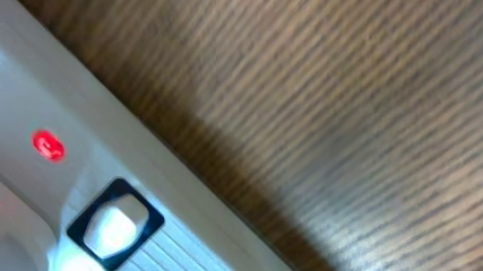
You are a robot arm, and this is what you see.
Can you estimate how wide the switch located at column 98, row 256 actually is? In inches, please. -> It measures about 0.8 inches.
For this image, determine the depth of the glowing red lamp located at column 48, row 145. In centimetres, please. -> Around 8.2 centimetres.
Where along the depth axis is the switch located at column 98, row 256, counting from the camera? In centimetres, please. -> Looks like 9.0 centimetres.
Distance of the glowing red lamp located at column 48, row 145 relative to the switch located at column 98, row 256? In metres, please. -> Looks like 0.029 metres.
